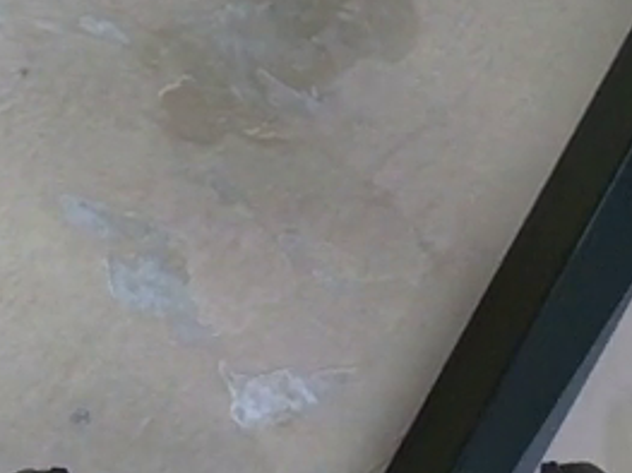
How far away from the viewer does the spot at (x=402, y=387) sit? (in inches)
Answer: 9
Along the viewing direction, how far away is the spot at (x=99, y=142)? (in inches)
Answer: 8
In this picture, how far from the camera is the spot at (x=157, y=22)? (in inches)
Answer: 8
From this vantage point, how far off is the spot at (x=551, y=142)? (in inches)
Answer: 9
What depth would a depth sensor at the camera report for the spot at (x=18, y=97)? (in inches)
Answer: 8
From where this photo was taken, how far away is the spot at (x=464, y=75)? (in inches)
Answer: 9
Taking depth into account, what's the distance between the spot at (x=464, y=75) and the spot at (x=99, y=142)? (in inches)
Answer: 3
